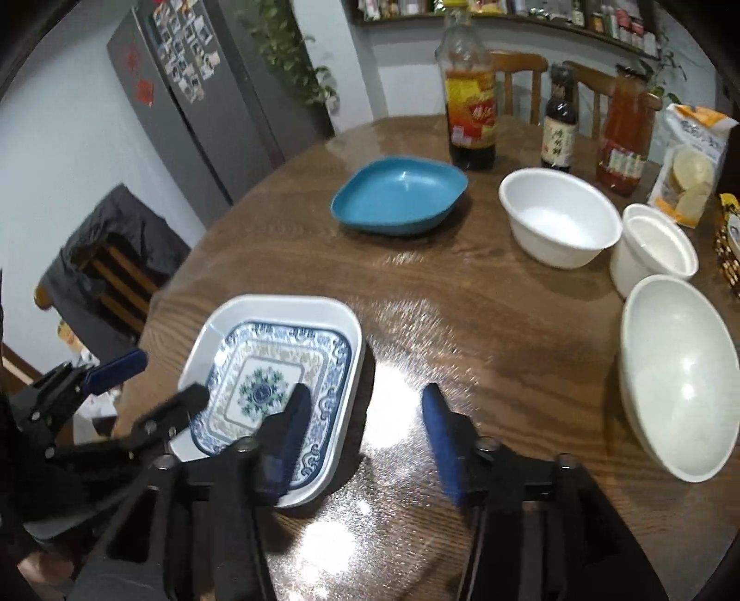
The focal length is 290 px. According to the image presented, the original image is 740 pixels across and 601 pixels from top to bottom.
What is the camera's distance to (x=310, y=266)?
275 millimetres

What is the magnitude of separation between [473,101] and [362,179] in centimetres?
16.6

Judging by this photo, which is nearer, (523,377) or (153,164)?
(523,377)

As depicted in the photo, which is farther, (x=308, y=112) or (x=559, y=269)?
(x=308, y=112)

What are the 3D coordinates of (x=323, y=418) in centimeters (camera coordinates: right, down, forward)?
(-2.8, 6.7, 17.7)

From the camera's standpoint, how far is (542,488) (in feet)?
0.174

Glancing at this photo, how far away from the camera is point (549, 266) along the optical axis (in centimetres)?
21.3

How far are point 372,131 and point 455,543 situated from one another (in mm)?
611

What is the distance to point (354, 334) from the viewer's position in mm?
190

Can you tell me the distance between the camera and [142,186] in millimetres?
1161

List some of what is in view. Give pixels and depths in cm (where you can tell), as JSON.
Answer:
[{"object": "smaller white cup-shaped bowl", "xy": [655, 247]}, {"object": "snack bag", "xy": [691, 162]}, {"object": "white round bowl", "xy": [559, 216], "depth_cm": 22.9}, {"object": "yellow-red label", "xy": [470, 97], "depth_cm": 23.4}, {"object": "large off-white bowl", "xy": [678, 374]}]

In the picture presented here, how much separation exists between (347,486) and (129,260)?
3.001ft

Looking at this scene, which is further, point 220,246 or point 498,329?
point 220,246

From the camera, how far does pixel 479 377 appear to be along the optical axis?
0.177 meters

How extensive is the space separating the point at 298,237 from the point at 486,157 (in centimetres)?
25.7

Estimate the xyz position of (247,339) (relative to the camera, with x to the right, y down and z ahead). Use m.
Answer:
(-0.104, 0.020, 0.231)

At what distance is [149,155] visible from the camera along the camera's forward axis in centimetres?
110.4

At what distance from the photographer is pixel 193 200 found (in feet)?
4.689
